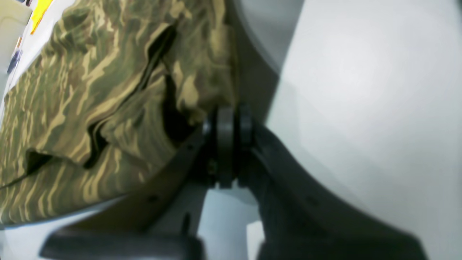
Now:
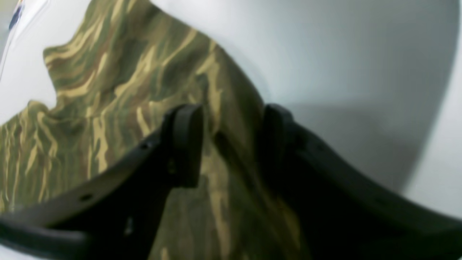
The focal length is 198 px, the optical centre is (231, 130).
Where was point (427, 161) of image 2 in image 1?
[282, 90]
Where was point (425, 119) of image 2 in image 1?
[279, 67]
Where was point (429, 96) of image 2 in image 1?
[280, 55]
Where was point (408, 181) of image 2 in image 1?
[274, 104]
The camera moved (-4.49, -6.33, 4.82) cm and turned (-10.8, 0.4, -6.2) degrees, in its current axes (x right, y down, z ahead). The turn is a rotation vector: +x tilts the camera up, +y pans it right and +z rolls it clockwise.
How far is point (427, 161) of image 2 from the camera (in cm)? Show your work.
In image 1: (282, 90)
Lens distortion: small
Corrected for the turn = (282, 90) rotated by (10.8, -0.4, 6.2) degrees = (290, 55)
Parallax in x = 290 - 427 = -137 px
Pixels from centre = 290 - 231 = 59 px
Depth = (focal length * move right - pixels from centre * move ahead) / parallax = (198 * (-4.49) - 59 * 4.82) / (-137) = (-889.02 - 284.38) / (-137) = -1173.4 / (-137) = 8.6 cm
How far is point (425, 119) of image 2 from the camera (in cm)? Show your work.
In image 1: (279, 67)
Lens distortion: small
Corrected for the turn = (279, 67) rotated by (10.8, -0.4, 6.2) degrees = (291, 29)
Parallax in x = 291 - 425 = -134 px
Pixels from centre = 291 - 231 = 60 px
Depth = (focal length * move right - pixels from centre * move ahead) / parallax = (198 * (-4.49) - 60 * 4.82) / (-134) = (-889.02 - 289.2) / (-134) = -1178.22 / (-134) = 8.8 cm
